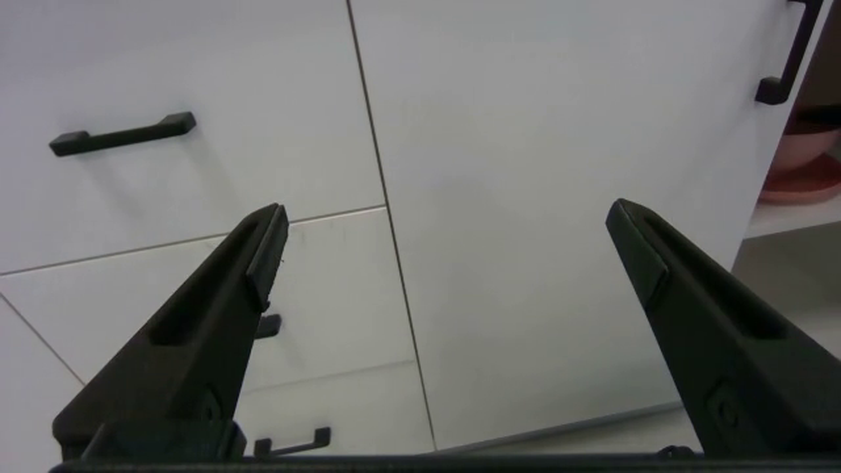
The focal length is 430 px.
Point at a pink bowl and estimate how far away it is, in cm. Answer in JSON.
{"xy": [802, 149], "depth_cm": 54.9}
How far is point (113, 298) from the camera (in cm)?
42.7
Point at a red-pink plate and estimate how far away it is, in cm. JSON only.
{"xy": [807, 184], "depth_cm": 55.4}
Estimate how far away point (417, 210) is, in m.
0.413
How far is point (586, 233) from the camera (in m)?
0.458
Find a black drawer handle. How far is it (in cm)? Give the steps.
Position in the image: (74, 143)
Endpoints: (49, 147), (194, 121)
Size in pixels = sqrt((194 - 49)^2 + (147 - 121)^2) = 147 px
True size: about 10.6 cm
Distance = focal length * true size / size in pixels = 430 * 10.6 / 147 = 31.0 cm
